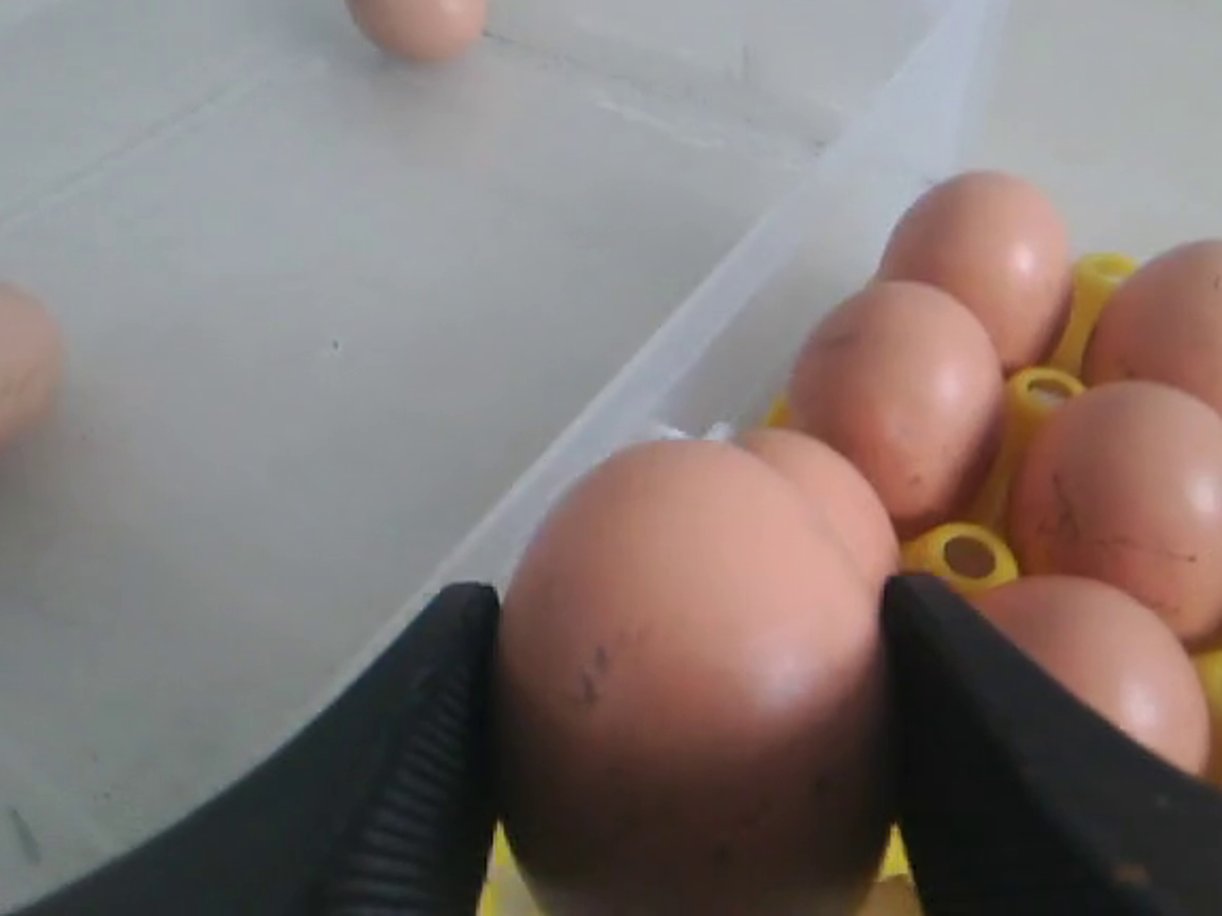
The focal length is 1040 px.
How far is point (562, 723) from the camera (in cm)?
9.3
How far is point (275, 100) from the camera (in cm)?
36.4
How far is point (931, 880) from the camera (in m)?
0.102
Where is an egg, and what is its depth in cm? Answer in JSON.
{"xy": [689, 666], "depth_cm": 9.0}
